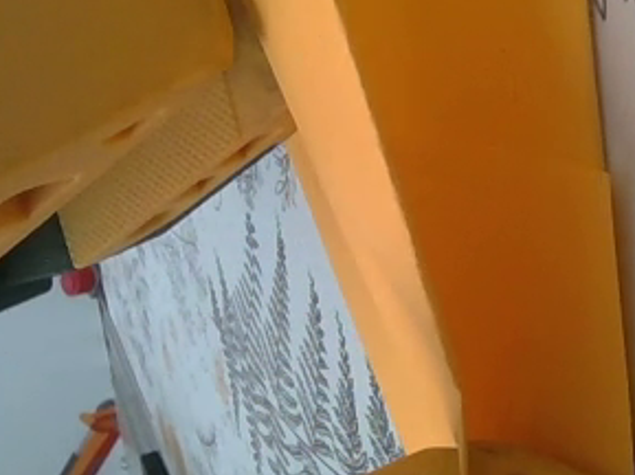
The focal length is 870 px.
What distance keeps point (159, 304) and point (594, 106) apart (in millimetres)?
313

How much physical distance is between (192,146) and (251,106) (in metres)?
0.012

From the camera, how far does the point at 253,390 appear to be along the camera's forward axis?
23.4cm

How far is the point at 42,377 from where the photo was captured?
2.323ft

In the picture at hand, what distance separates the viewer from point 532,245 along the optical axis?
0.250ft

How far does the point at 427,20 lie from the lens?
7.1cm

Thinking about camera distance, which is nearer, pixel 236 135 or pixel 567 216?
pixel 567 216

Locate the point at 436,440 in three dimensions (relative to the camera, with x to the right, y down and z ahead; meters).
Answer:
(0.014, 0.024, 0.105)

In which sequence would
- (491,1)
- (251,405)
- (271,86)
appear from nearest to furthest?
(491,1), (271,86), (251,405)

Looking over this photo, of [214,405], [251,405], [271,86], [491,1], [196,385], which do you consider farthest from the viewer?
[196,385]

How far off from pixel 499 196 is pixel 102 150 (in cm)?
4.5

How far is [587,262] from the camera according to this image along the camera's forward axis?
7.5 centimetres

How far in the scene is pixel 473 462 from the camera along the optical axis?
0.279 ft

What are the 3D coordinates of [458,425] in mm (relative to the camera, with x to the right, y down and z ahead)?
(14, 19, 86)

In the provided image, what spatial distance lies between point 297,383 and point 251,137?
0.250ft

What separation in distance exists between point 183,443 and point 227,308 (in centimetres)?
17.1

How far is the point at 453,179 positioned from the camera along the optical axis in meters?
0.076

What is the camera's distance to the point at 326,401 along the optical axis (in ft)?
0.569

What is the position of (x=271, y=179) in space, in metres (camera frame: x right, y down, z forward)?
(-0.009, -0.012, 0.175)

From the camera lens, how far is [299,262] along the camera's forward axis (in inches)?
6.66

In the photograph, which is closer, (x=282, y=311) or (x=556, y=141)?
(x=556, y=141)

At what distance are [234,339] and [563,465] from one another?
16.7 cm

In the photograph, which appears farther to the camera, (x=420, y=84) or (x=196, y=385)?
(x=196, y=385)
